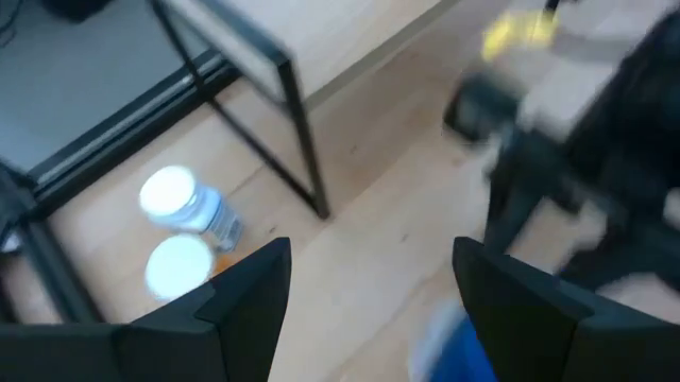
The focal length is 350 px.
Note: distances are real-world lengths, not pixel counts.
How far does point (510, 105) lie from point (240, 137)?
0.263 m

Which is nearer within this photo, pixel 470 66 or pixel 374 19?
pixel 374 19

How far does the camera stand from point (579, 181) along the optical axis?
17.6 centimetres

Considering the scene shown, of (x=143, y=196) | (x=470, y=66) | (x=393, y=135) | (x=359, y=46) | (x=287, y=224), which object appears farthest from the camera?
(x=470, y=66)

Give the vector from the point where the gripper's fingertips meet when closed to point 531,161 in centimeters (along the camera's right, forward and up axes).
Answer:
(8.4, 6.1, 3.5)

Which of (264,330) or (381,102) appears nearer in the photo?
(264,330)

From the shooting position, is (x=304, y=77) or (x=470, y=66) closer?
(x=304, y=77)

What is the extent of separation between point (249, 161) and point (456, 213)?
0.664 ft

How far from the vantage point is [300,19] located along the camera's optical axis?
0.695ft

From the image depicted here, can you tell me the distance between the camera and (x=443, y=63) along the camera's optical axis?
1.253ft

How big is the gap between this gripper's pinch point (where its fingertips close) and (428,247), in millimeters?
192

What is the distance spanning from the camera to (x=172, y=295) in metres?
0.224

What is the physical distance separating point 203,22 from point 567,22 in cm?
40.5

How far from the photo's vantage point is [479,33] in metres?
0.399

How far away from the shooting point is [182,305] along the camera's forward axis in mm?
65

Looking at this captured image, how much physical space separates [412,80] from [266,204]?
0.206 metres

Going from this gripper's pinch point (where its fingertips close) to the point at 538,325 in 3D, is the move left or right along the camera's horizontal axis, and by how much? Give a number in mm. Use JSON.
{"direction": "right", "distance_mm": 28}

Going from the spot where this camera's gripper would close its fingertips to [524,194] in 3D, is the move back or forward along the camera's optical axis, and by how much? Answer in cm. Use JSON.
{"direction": "forward", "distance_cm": 6.4}

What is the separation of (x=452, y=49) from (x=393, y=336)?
0.316 m

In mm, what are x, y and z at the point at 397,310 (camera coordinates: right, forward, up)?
(43, 269, -91)

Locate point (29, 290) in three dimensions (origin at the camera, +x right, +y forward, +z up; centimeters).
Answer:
(-27.7, 30.0, -8.5)

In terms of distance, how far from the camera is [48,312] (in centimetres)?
29.0

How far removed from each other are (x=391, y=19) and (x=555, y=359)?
0.198 meters

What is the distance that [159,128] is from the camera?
0.360 meters

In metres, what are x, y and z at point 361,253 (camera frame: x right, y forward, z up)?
(0.016, 0.292, -0.050)

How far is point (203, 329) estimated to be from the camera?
0.056 m

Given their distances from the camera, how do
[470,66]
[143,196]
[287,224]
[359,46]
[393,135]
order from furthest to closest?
[470,66] → [393,135] → [287,224] → [143,196] → [359,46]
